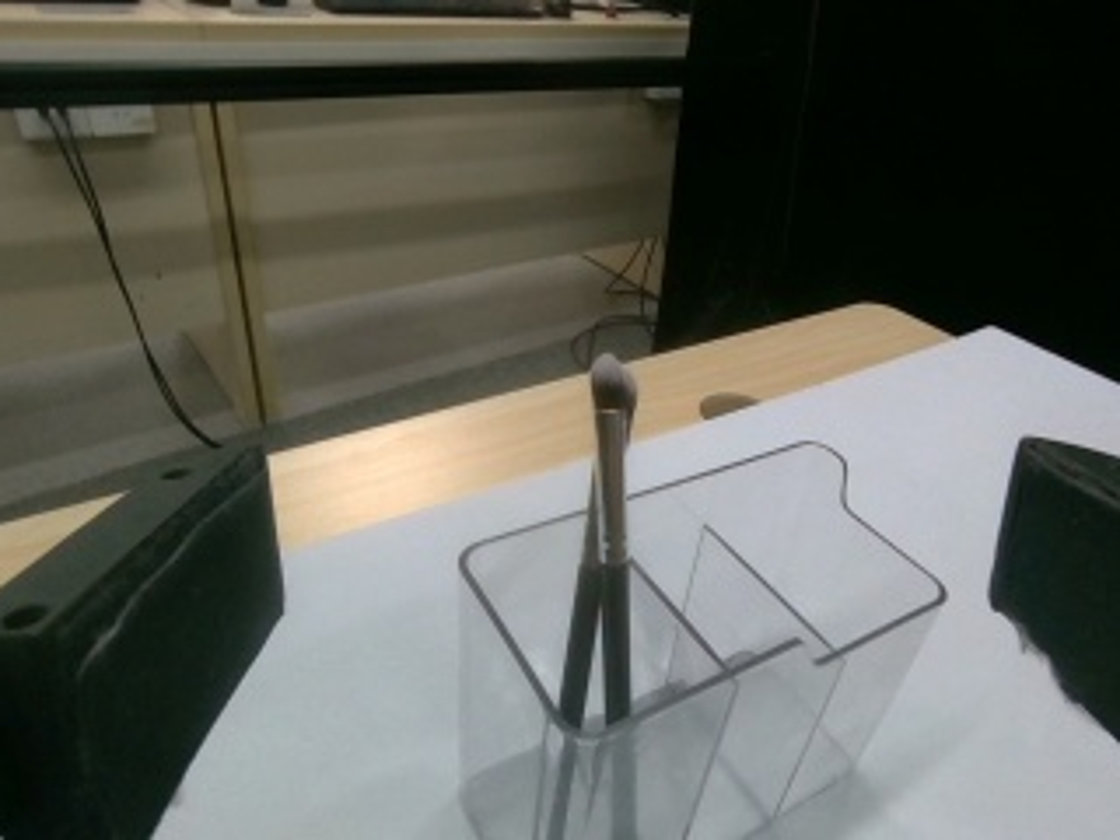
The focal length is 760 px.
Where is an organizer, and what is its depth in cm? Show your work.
Position in the image: (726, 561)
Edges: (463, 735), (941, 586)
Size in pixels = sqrt((941 - 463)**2 + (735 - 586)**2) = 501 px
Actual size ~ 14.1 cm
Distance from the camera = focal length * actual size / size in pixels = 760 * 14.1 / 501 = 21.4 cm
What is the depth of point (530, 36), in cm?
139.1
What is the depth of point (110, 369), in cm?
150.1
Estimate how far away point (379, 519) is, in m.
0.38
